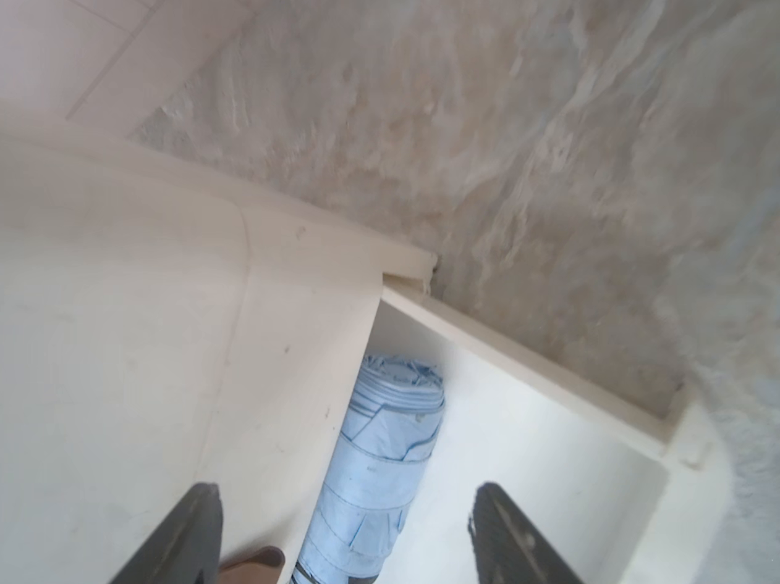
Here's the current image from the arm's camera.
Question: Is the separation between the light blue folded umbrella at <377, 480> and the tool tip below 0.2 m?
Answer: yes

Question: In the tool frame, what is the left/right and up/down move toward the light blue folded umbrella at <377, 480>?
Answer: right by 0.016 m, then down by 0.094 m

